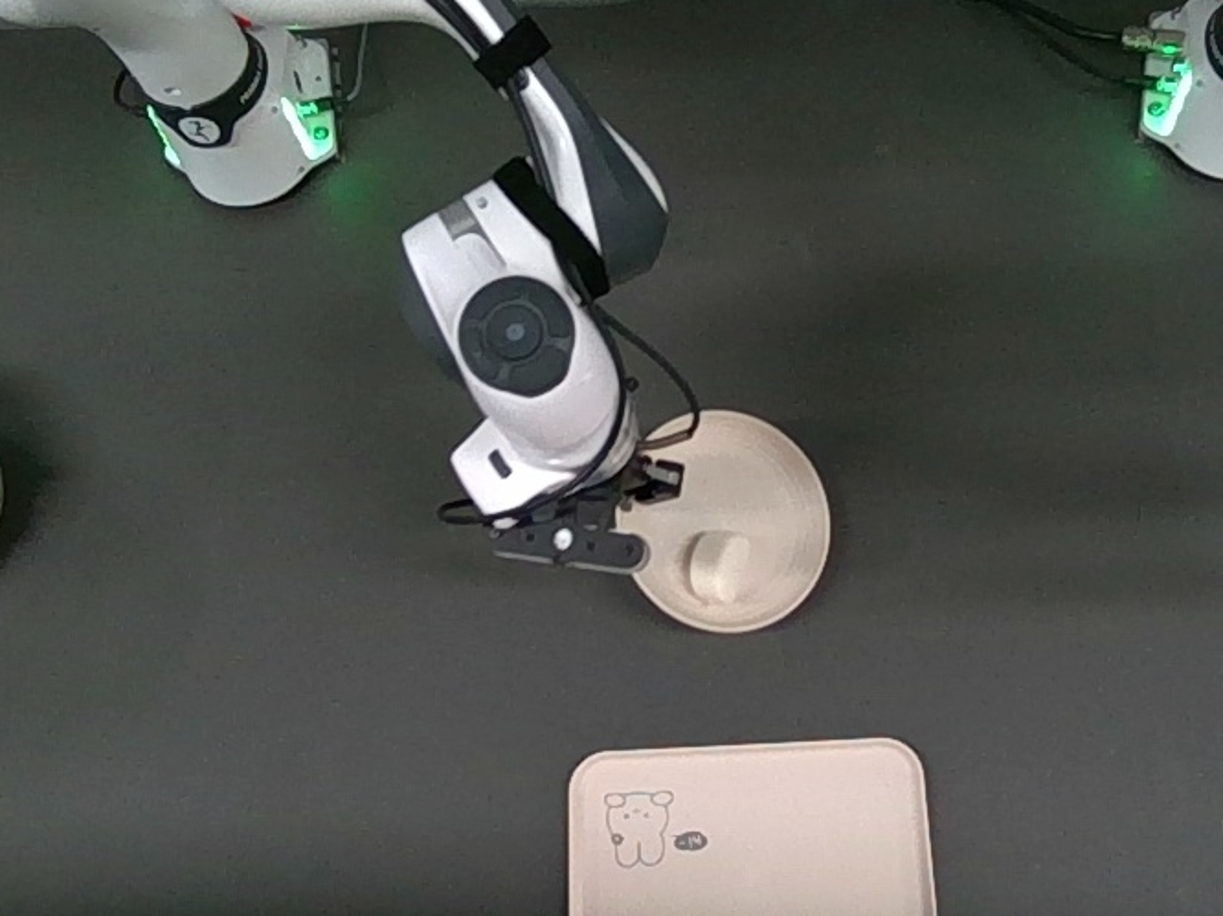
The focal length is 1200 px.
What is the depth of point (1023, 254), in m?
1.21
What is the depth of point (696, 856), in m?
1.02
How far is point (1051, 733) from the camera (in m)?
1.04
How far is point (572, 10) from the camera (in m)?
1.34
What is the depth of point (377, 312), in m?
1.21
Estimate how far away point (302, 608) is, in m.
1.11
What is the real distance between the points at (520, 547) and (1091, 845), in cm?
56.8
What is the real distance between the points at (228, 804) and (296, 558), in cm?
23.0
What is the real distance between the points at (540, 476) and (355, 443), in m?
0.43
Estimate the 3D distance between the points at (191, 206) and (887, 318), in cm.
74.3
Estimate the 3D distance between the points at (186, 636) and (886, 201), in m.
0.81
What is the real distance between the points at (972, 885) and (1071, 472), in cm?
39.0
